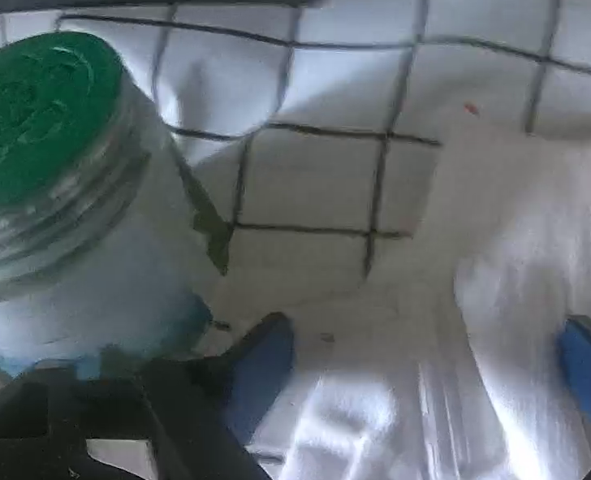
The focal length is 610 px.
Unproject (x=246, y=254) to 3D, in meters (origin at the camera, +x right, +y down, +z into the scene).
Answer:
(-0.016, 0.005, 0.196)

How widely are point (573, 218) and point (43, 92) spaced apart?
5.76 inches

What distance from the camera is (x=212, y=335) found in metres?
0.178

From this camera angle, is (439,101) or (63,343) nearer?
(63,343)

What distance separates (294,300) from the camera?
7.19 inches

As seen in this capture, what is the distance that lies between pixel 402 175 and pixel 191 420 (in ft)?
0.451

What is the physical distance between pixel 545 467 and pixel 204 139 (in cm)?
15.3

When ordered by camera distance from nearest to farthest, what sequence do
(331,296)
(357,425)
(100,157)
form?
(100,157)
(357,425)
(331,296)

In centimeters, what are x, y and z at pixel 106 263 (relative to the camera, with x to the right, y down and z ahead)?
(-4.2, 0.6, 13.1)

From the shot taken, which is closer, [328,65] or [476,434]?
[476,434]

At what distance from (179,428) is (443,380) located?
0.295ft

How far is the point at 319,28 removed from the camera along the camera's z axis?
0.698 ft

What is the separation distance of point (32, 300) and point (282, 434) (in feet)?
0.238

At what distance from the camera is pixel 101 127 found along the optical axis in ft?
0.404

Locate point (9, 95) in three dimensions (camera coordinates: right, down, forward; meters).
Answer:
(-0.070, -0.032, 0.130)

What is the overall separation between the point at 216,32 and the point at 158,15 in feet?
0.078

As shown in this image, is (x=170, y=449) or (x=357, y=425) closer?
(x=170, y=449)

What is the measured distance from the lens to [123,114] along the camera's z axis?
0.418 ft

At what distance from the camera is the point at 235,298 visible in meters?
0.186

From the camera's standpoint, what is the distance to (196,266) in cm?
15.5

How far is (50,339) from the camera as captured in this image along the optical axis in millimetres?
134

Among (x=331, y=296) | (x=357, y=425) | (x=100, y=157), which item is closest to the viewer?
(x=100, y=157)

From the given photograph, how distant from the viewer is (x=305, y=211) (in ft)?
0.661
